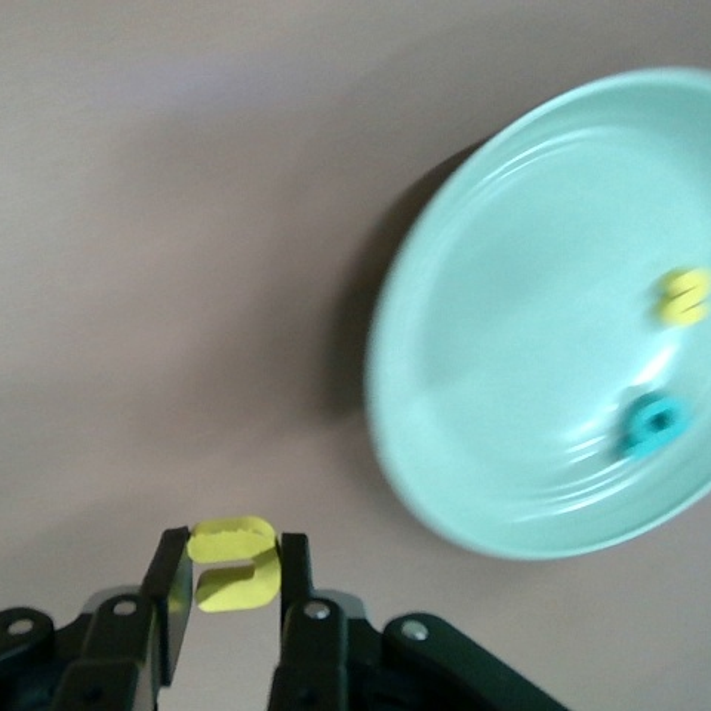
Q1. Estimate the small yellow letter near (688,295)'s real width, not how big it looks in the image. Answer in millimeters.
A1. The small yellow letter near (688,295) is approximately 19mm in width.

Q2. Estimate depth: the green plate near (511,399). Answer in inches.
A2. The camera sees the green plate near (511,399) at a depth of 9.8in.

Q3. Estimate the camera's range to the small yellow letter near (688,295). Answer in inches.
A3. Seen from the camera, the small yellow letter near (688,295) lies at a depth of 9.6in.

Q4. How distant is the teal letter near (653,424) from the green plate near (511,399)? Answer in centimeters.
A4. The Euclidean distance from the green plate near (511,399) to the teal letter near (653,424) measures 7.6cm.

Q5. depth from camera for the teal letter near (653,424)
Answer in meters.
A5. The z-distance from the camera to the teal letter near (653,424) is 0.266m.

